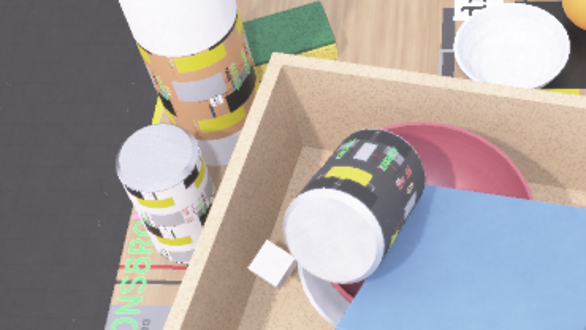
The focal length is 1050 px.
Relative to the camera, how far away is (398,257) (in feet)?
2.492

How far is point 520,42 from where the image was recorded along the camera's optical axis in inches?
39.05

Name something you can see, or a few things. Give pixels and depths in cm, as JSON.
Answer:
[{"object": "box", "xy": [491, 289], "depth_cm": 70.9}, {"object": "sponge", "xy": [290, 35], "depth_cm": 101.0}]

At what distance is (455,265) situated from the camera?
0.737m

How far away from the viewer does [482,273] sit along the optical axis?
2.373ft

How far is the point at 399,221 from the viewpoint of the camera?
29.15 inches

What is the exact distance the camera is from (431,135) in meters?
0.841

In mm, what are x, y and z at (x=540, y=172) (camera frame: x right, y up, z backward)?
(212, -6, -888)

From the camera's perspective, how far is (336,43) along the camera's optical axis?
103.3 cm

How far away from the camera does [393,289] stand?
28.98 inches
